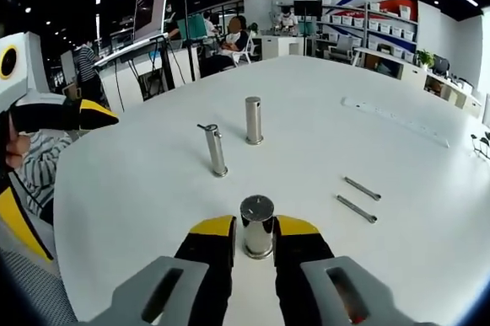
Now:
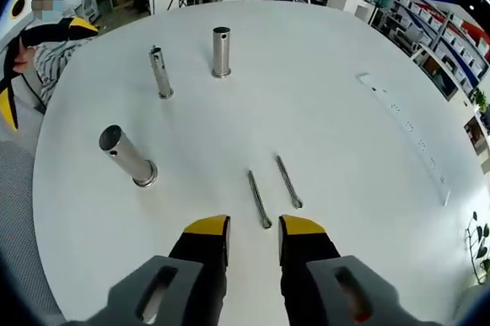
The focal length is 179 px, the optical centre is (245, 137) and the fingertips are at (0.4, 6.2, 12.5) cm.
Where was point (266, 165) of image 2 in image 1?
[342, 186]
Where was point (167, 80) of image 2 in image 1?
[222, 157]
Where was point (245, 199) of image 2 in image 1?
[345, 214]
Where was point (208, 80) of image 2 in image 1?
[248, 148]
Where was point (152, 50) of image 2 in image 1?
[207, 128]
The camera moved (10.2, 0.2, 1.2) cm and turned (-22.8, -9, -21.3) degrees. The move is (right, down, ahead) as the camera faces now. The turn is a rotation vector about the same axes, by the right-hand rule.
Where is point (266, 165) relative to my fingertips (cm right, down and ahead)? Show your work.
Same point in image 1: (342, 186)
Lens distortion: too large to triangulate
Estimated depth: about 16.2 cm
Right of the camera = (x - centre x) * depth / focal length = (266 - 245) * 16.2 / 179 = 1.9 cm
Down from the camera = (y - centre y) * depth / focal length = (165 - 137) * 16.2 / 179 = 2.5 cm
Offset = (right, down, depth) - fingertips = (1.9, 2.5, 16.2) - (0.4, 6.2, 12.5) = (1.5, -3.7, 3.7) cm
Between the fingers? no
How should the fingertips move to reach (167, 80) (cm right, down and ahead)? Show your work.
Same point in image 1: (222, 157)
Lens distortion: too large to triangulate
Estimated depth: about 17.9 cm
Right of the camera: about -8.7 cm
Down from the camera: about -6.4 cm
Offset = (right, down, depth) - fingertips = (-8.7, -6.4, 17.9) - (0.4, 6.2, 12.5) = (-9.1, -12.6, 5.4) cm
Between the fingers? no
